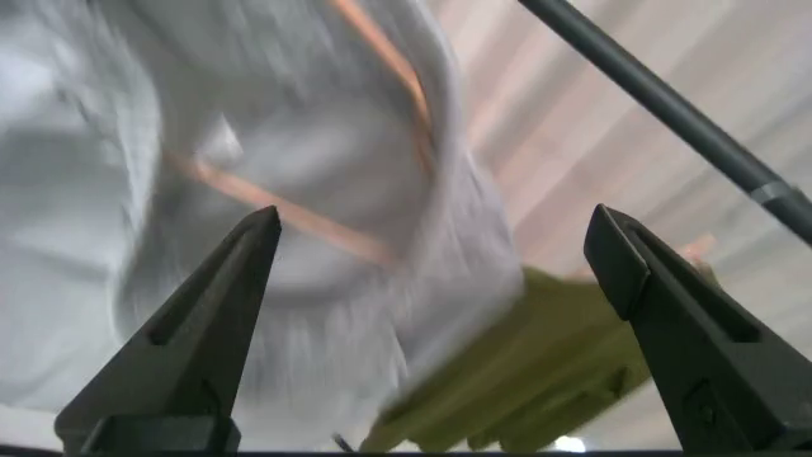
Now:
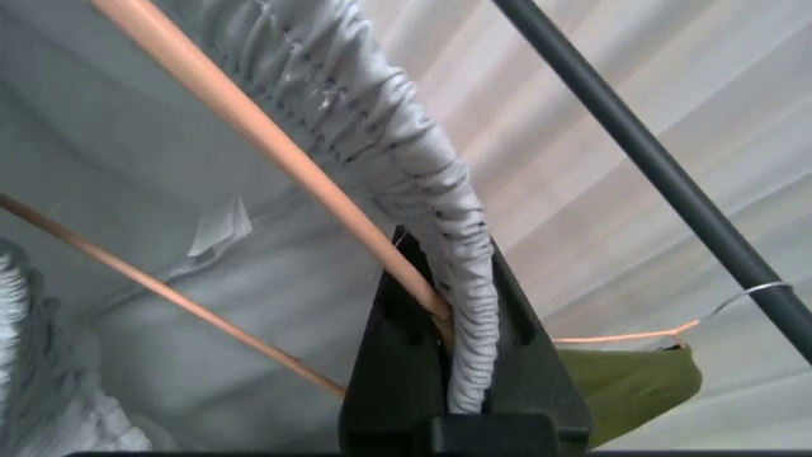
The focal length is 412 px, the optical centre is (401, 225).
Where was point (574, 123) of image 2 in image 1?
[578, 79]
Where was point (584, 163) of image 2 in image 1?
[593, 116]
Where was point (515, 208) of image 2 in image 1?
[532, 172]
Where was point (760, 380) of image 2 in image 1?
[803, 306]
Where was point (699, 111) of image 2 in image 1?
[703, 44]
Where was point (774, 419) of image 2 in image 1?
out of view
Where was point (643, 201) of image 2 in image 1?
[659, 144]
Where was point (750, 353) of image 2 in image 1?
[789, 280]
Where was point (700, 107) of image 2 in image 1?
[704, 40]
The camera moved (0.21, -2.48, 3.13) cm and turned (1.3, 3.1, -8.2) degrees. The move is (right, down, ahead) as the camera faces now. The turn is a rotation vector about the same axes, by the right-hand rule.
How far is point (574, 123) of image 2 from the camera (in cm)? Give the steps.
Same point in image 1: (578, 79)
Lens distortion: small
Corrected for the turn = (578, 79) rotated by (-1.3, -3.1, 8.2) degrees = (569, 117)
Disparity in y = 117 - 123 = -6 px, too small to triangulate
Estimated depth ≈ 93.0 cm
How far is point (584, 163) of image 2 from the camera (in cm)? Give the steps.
Same point in image 1: (593, 116)
Lens distortion: small
Corrected for the turn = (593, 116) rotated by (-1.3, -3.1, 8.2) degrees = (578, 154)
Disparity in y = 154 - 163 = -9 px, too small to triangulate
Estimated depth ≈ 94.2 cm
